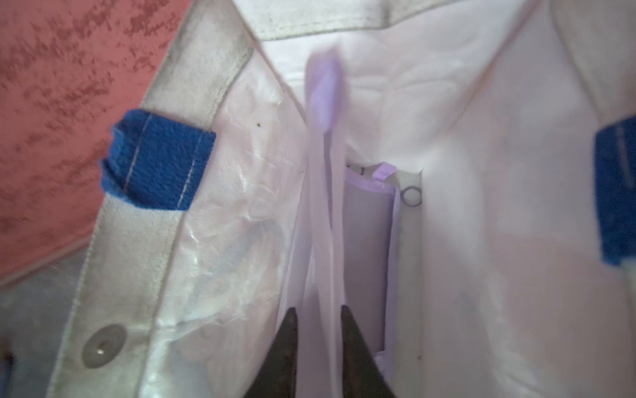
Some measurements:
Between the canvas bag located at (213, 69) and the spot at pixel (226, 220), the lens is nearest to the canvas bag located at (213, 69).
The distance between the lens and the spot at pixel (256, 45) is 11.5 cm.
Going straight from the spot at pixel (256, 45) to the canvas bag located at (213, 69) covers 2.7 cm.
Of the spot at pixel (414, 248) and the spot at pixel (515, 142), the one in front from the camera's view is the spot at pixel (515, 142).
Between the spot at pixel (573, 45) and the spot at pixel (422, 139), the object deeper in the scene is the spot at pixel (422, 139).
